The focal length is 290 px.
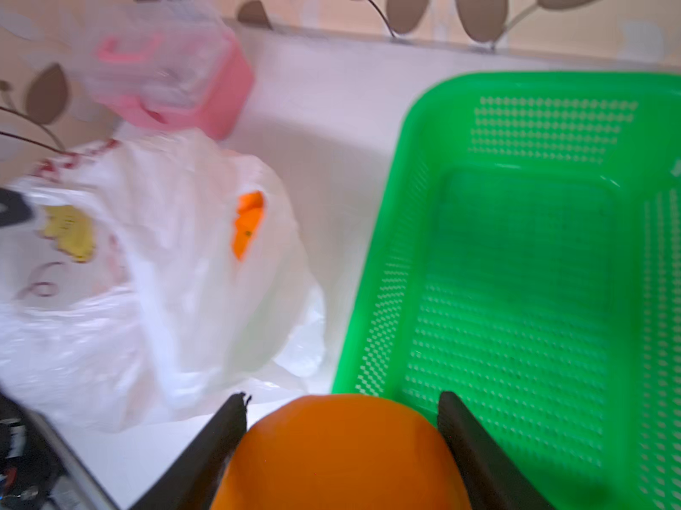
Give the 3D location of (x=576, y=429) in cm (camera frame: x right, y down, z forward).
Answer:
(20.7, 14.3, 25.6)

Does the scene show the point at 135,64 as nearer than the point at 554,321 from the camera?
No

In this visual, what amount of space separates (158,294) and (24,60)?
629 millimetres

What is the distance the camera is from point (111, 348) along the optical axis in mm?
208

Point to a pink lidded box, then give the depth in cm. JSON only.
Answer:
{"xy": [187, 92], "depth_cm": 41.0}

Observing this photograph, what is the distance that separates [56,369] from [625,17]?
66.1cm

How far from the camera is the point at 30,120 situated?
519 mm

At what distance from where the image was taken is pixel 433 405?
0.29m

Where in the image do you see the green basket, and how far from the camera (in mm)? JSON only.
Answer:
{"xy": [542, 83], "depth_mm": 275}

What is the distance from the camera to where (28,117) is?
0.52m

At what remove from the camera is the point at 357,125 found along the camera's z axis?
424 mm

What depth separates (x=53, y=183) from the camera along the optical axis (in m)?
0.21

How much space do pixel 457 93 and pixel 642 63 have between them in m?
0.28

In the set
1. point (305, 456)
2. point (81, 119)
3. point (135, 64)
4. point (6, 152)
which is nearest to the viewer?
point (305, 456)

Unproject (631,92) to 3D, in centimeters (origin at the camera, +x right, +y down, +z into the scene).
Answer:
(25.3, -13.3, 24.9)

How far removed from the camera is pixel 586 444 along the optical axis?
25.1cm

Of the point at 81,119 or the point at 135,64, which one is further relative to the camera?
the point at 81,119

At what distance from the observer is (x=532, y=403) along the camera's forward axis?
0.27 meters

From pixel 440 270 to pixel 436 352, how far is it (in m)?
0.08
